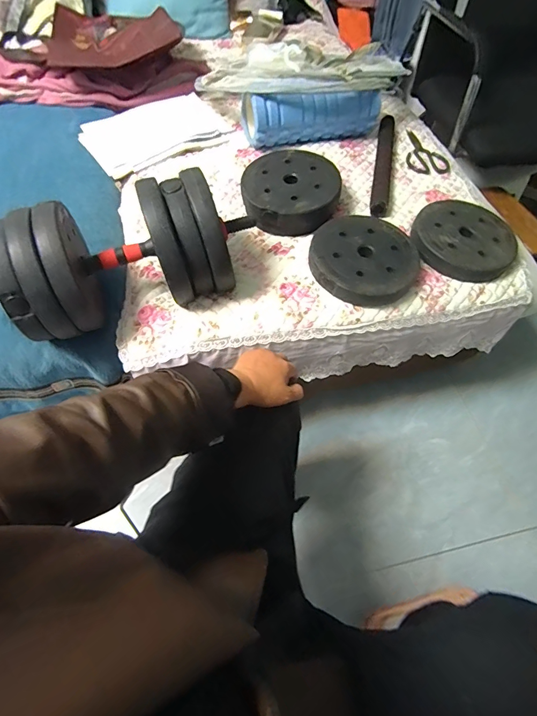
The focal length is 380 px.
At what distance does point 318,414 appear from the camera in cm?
103.6

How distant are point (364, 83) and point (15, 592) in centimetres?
113.1

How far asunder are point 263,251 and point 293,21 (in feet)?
4.232

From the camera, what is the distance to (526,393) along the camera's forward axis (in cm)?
113.8

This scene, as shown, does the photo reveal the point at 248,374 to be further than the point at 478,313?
No

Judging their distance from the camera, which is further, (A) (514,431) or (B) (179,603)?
(A) (514,431)

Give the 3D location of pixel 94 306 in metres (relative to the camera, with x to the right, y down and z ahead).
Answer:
(-0.302, -0.089, 0.662)

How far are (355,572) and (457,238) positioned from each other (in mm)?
760

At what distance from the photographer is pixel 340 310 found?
0.732m

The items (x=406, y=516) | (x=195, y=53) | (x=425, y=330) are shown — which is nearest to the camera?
(x=425, y=330)

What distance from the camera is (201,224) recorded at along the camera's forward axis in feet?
1.986

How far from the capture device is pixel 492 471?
0.997 metres

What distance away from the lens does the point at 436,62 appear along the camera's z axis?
1251 mm

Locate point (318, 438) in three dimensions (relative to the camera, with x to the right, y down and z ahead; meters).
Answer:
(0.132, 0.212, 1.006)

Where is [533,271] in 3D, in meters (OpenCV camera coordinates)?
(0.581, -0.190, 0.837)

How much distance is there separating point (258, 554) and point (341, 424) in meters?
0.652

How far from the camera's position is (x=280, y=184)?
32.22 inches

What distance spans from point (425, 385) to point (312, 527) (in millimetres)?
523

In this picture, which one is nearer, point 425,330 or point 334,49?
point 425,330

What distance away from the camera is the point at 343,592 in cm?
83.3

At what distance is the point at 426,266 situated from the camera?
785 millimetres

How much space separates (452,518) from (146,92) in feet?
4.718

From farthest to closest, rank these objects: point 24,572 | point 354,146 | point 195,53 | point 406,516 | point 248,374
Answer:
1. point 195,53
2. point 354,146
3. point 406,516
4. point 248,374
5. point 24,572
